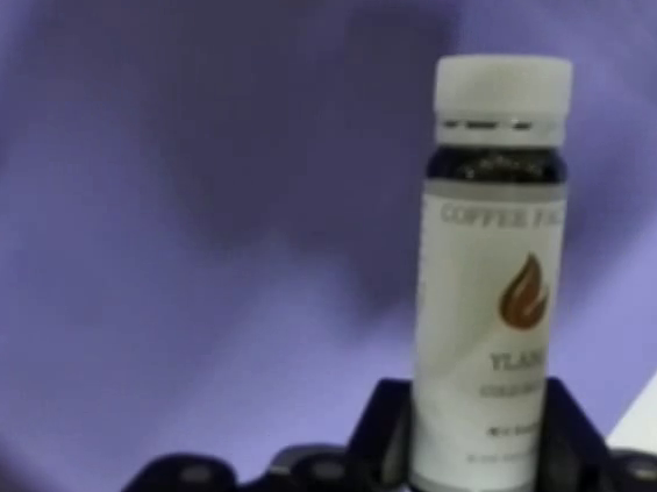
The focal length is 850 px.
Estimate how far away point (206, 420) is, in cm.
21.1
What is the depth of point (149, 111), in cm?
18.8
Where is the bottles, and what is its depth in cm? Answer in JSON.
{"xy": [488, 312], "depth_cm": 14.2}
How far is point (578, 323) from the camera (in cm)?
21.2
